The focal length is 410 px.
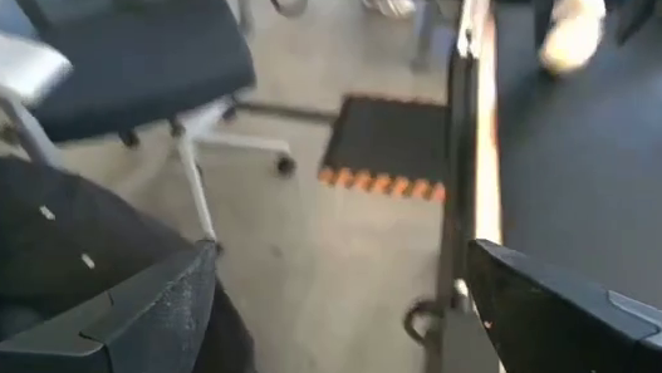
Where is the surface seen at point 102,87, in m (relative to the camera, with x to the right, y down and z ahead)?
(-0.423, -0.183, 0.740)

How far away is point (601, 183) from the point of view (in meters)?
0.315

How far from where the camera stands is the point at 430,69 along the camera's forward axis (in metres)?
1.417

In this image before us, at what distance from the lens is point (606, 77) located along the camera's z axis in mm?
399

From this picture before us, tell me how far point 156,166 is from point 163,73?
53.2cm

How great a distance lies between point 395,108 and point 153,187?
2.527 ft

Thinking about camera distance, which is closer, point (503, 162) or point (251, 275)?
point (503, 162)

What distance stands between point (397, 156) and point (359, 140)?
128 mm

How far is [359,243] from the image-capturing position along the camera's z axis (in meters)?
1.032

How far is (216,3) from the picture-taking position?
928mm

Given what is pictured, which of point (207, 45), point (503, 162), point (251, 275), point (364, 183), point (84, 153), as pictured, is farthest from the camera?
point (84, 153)

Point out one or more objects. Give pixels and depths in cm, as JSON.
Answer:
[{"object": "office chair", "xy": [127, 44], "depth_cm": 83.5}]

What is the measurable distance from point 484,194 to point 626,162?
0.117m

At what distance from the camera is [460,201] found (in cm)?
31.1

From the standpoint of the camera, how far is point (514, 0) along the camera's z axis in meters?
0.495

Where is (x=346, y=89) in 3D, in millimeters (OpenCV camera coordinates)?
(48, -320, 1373)

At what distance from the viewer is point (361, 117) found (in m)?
1.292

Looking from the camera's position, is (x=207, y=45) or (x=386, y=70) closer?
(x=207, y=45)
